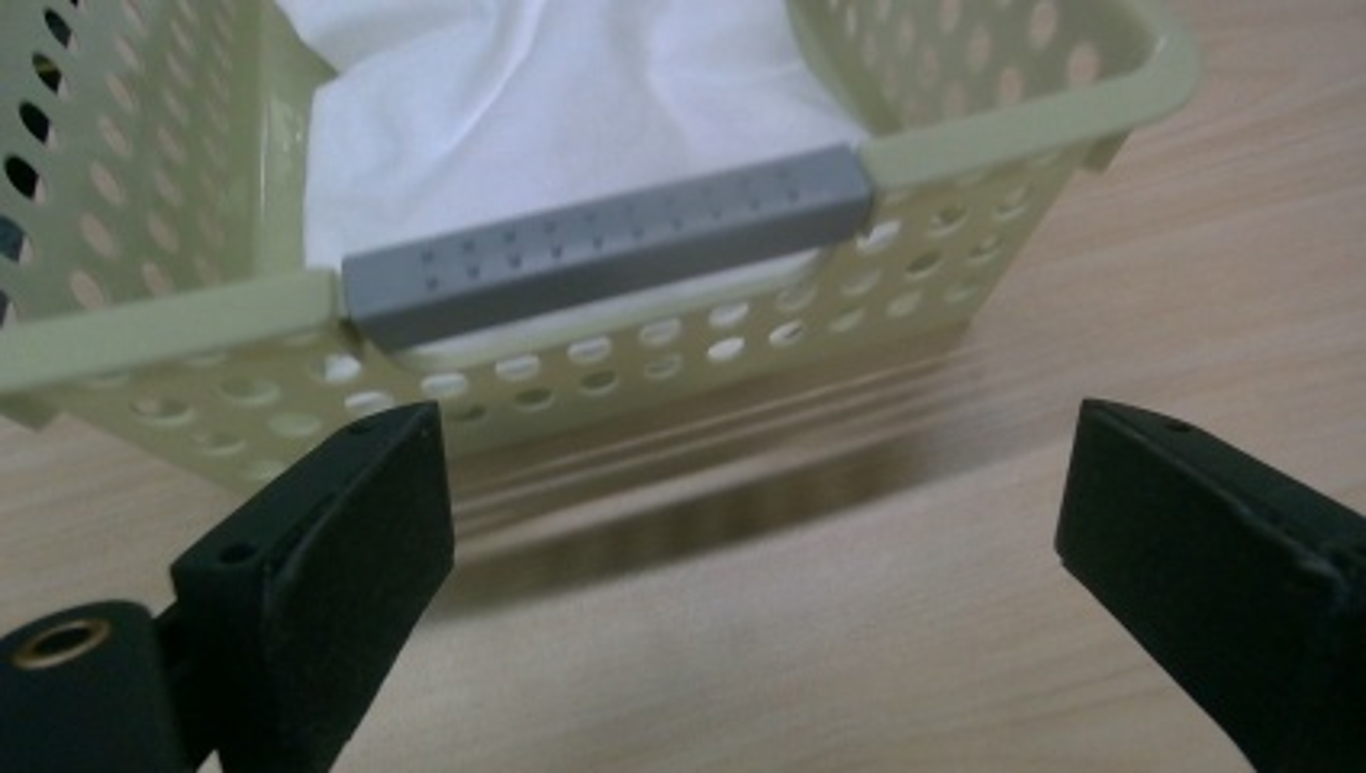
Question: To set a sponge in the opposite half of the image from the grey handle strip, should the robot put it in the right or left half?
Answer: Right.

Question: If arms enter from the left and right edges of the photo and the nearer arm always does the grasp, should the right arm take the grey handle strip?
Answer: No.

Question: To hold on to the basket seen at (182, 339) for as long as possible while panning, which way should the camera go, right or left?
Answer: Left.

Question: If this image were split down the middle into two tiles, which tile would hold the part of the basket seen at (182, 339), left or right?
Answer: Left.

